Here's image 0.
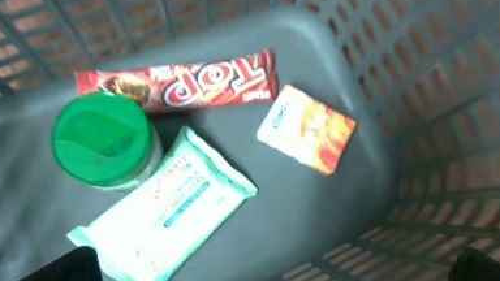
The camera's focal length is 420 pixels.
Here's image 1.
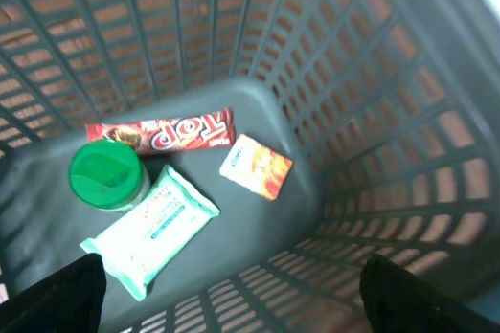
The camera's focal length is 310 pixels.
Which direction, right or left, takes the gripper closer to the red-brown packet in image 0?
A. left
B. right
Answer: A. left
